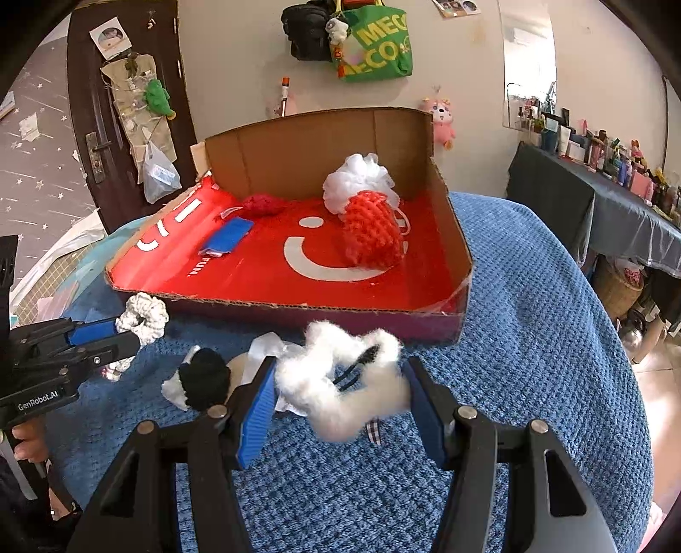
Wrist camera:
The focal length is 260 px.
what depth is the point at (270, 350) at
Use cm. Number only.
16.7

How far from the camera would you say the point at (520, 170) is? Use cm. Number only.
89.2

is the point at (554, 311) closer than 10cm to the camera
No.

